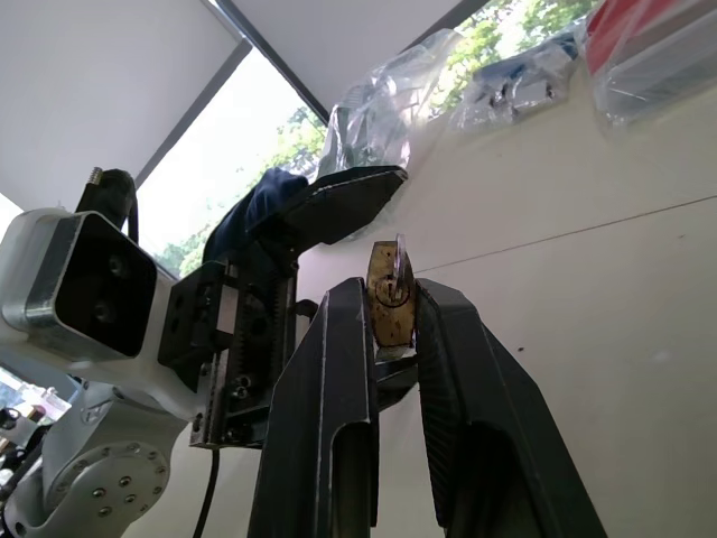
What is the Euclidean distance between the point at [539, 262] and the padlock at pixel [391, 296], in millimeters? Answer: distance from the point at [539, 262] to the padlock at pixel [391, 296] is roughly 225 mm
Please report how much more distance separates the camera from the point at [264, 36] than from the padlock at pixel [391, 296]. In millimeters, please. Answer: How much farther the point at [264, 36] is than the padlock at pixel [391, 296] from the camera: 750 mm.
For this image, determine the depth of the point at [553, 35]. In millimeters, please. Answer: The point at [553, 35] appears at a camera distance of 445 mm.
